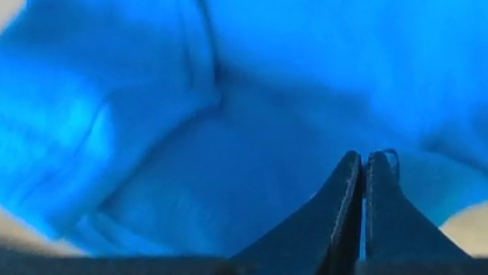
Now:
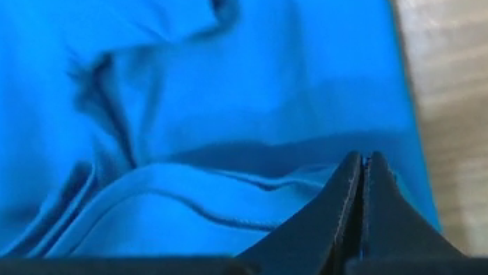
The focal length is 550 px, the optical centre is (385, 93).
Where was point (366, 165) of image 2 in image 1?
on the gripper
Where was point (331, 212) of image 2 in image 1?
on the gripper
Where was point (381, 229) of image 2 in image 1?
on the gripper
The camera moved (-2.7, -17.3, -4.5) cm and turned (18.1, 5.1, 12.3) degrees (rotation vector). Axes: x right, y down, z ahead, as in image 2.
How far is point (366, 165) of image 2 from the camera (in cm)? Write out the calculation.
Same point in image 1: it moves with the camera, so can't triangulate
Depth ≈ 13.8 cm
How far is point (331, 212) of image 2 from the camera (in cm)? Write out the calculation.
Same point in image 1: it moves with the camera, so can't triangulate
Depth ≈ 10.1 cm
